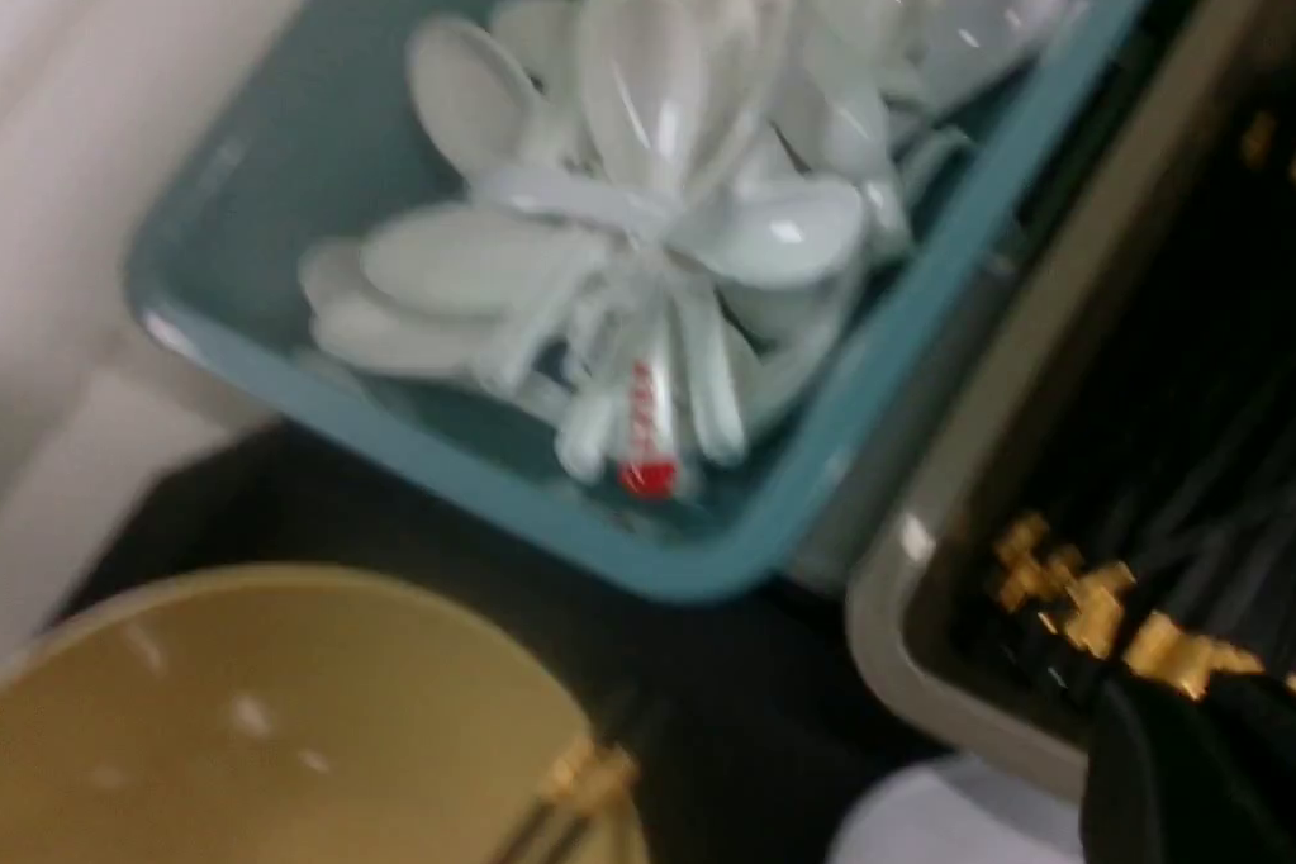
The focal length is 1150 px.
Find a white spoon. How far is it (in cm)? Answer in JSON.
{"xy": [475, 95], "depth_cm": 38.2}
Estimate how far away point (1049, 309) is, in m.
0.31
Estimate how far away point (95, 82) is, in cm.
46.4
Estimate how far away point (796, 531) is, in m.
0.30
